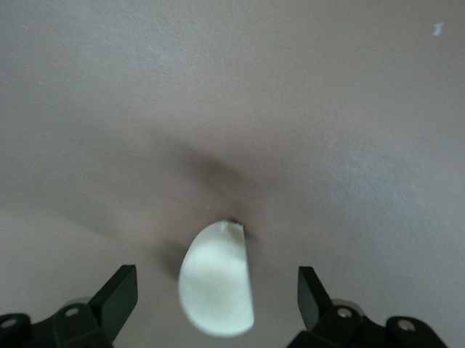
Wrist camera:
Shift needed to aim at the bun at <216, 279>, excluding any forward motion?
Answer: Left by 0.000 meters, up by 0.003 meters
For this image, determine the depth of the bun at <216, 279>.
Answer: 0.162 meters
